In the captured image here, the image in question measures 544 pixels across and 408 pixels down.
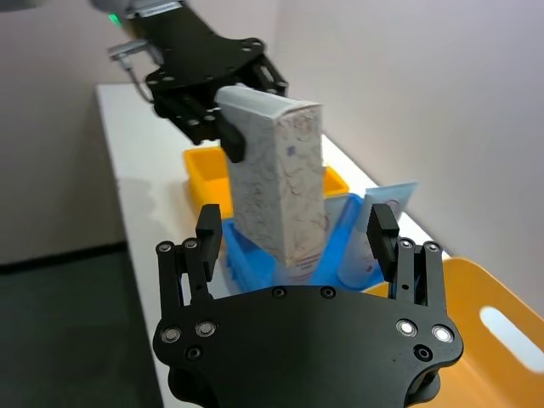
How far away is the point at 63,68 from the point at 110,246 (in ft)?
2.24

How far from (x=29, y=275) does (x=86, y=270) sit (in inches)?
7.27

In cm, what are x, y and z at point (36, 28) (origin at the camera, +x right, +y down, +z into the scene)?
(-53.5, -39.5, 74.8)

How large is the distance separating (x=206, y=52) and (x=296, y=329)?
0.21 m

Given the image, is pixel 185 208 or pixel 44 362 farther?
pixel 44 362

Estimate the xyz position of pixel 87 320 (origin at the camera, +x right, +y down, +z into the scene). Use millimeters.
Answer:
(-611, 383, 1084)

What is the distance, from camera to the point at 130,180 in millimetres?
589

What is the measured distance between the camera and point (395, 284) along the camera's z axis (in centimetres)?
14.1

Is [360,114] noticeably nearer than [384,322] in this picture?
No

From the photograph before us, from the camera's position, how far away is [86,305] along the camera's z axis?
1125mm

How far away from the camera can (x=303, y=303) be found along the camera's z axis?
12.0 centimetres

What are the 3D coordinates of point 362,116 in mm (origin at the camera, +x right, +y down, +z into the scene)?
(185, -182, 694)

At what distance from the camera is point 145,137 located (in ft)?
2.35

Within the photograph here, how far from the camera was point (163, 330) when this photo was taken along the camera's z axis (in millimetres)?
114

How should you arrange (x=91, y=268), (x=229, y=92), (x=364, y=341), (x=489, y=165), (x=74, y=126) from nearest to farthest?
(x=364, y=341), (x=229, y=92), (x=489, y=165), (x=74, y=126), (x=91, y=268)

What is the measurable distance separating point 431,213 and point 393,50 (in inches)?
11.66

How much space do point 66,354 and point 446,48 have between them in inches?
47.87

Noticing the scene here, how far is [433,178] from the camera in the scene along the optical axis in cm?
57.3

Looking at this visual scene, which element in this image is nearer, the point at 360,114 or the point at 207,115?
the point at 207,115

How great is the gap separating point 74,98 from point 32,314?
2.354ft

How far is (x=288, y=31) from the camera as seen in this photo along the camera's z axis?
0.89 m

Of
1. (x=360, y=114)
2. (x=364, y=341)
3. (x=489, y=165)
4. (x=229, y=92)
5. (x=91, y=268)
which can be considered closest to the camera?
(x=364, y=341)

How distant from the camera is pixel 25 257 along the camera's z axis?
1.16 meters
